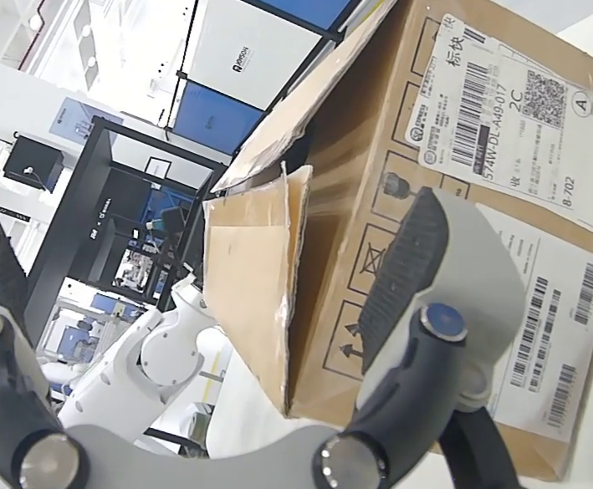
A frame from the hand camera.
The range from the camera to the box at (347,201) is 21 centimetres.
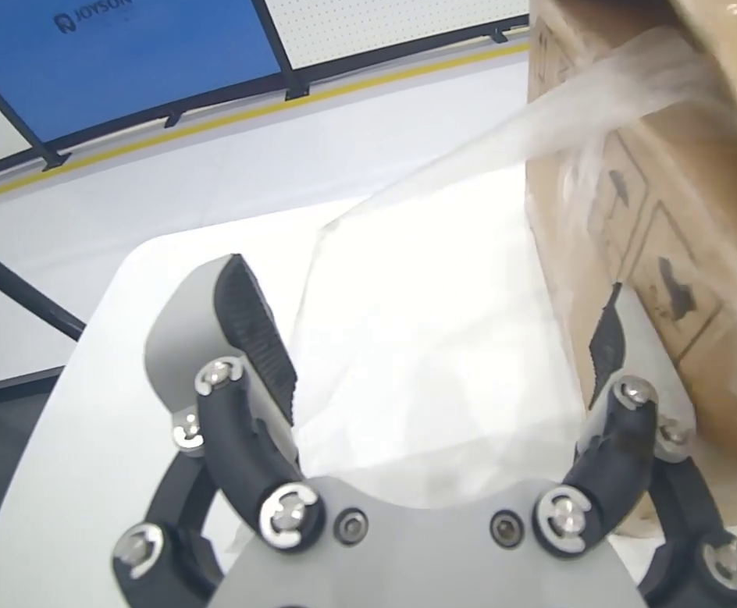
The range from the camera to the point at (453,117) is 149 centimetres.
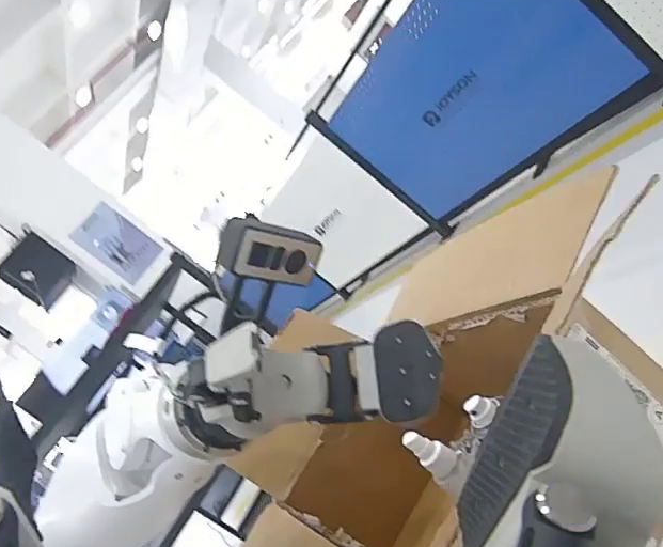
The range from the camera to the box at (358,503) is 58 centimetres.
